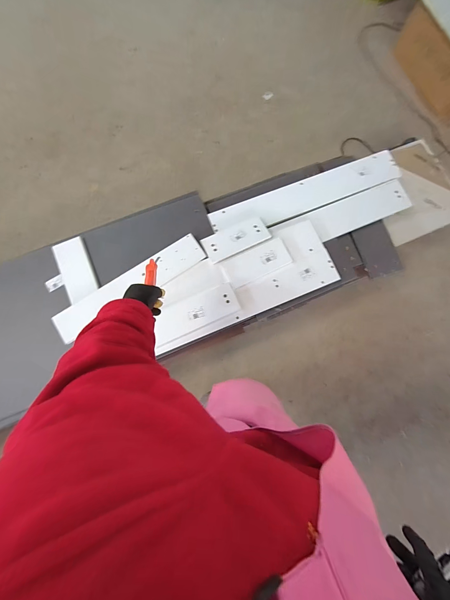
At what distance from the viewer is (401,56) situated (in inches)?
61.37

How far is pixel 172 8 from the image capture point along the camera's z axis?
1.667 metres

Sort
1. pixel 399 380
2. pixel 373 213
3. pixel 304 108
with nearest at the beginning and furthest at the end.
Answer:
pixel 373 213 → pixel 399 380 → pixel 304 108

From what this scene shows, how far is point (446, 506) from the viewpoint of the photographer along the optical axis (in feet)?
4.075

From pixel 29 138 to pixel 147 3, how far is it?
1.245 metres

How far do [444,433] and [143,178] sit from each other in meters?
2.018

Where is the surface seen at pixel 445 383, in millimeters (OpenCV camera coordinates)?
(1070, 403, 1267)

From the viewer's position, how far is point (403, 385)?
4.139 feet

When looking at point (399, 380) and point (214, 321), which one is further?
point (399, 380)

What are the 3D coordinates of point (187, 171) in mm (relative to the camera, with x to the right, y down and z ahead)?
(-208, -722, 1440)

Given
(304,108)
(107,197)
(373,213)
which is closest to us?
(373,213)

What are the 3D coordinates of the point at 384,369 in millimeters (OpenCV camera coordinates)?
(774, 337, 1266)

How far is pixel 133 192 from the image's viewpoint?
4.756 ft

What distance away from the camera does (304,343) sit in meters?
1.261

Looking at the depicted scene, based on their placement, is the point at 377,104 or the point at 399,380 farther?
the point at 377,104

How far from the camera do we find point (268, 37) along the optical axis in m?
1.634

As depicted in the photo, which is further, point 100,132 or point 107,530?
point 100,132

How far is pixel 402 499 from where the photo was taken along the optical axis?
4.045ft

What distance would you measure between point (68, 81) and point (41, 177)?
0.736 m

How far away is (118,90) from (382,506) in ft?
8.811

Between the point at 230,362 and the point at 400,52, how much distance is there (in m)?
2.159

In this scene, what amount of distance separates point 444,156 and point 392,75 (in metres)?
0.641

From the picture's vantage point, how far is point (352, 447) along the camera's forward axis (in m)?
1.231
